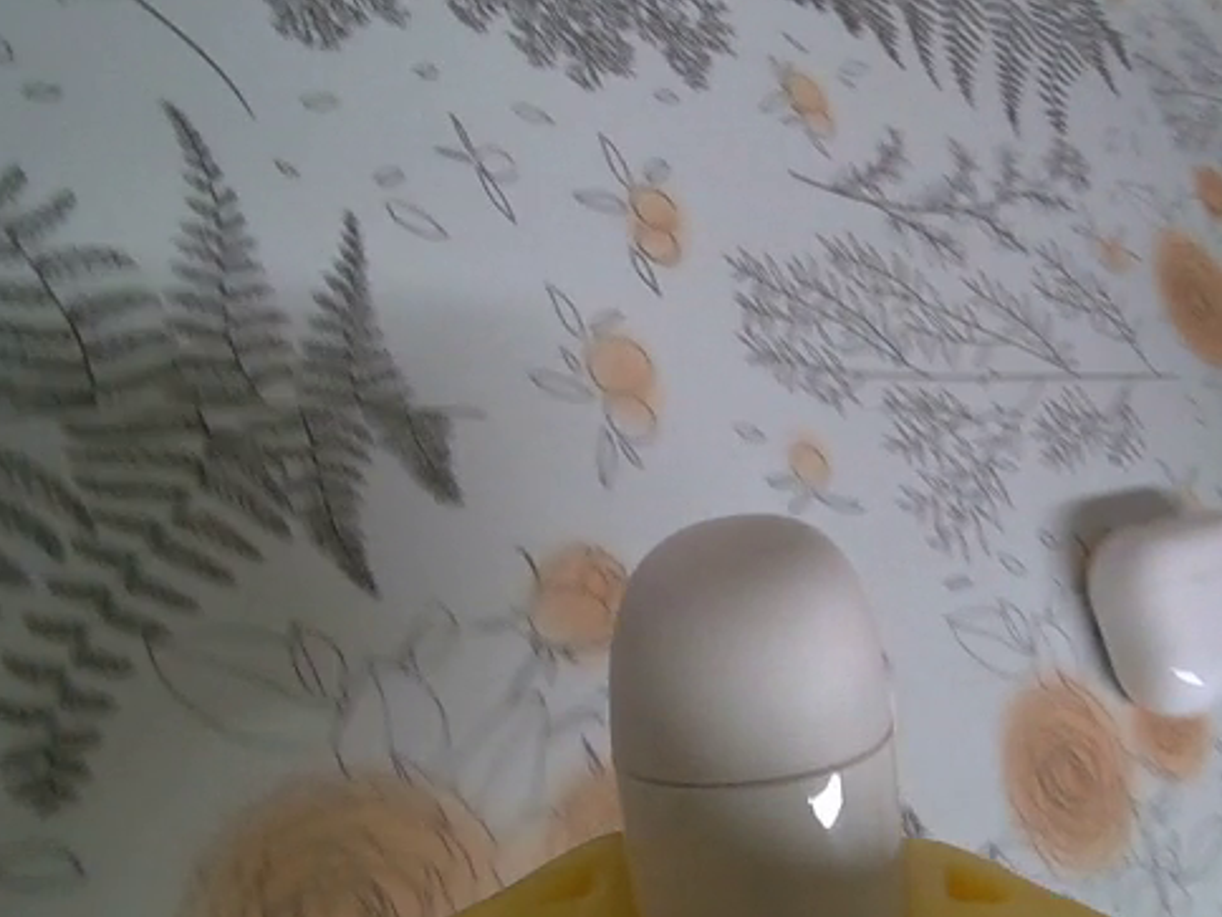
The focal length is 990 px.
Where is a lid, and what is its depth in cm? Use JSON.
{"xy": [751, 668], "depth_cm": 6.4}
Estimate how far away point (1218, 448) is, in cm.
28.9
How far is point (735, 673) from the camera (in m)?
0.064
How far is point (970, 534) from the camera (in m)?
0.217
